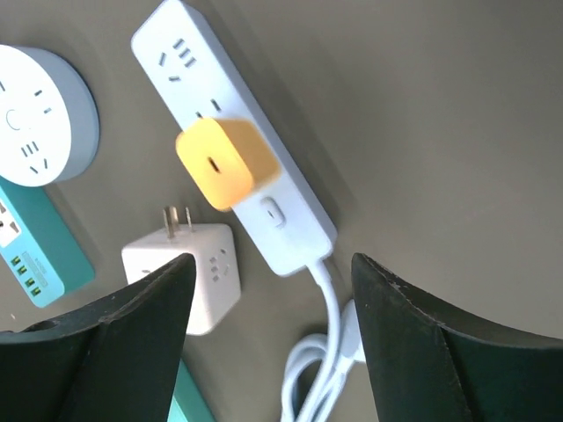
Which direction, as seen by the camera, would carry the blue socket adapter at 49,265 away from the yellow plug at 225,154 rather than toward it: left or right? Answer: left
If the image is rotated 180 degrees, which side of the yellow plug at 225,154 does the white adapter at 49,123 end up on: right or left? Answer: right
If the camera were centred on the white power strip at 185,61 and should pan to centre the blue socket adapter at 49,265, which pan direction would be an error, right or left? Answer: right
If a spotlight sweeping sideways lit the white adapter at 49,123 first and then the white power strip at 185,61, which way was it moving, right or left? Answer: right
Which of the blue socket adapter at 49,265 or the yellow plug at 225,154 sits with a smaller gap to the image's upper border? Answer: the yellow plug
